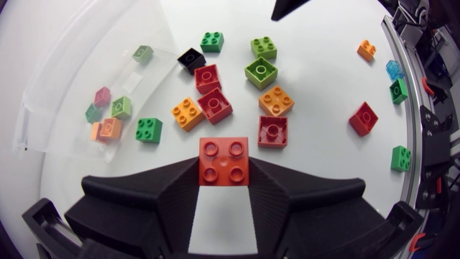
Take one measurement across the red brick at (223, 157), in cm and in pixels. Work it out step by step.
Real span: about 3.1 cm
Opposite edges: (223, 137), (223, 185)
Apparent span = 185 - 137 = 48 px
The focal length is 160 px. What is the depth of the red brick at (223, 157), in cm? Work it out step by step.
Depth = focal length * real span / apparent span = 160 * 3.1 / 48 = 10.3 cm
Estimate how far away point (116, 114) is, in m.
0.198
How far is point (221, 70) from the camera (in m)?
0.240
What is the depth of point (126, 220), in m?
0.034
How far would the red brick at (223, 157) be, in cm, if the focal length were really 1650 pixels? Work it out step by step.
Depth = focal length * real span / apparent span = 1650 * 3.1 / 48 = 106.6 cm
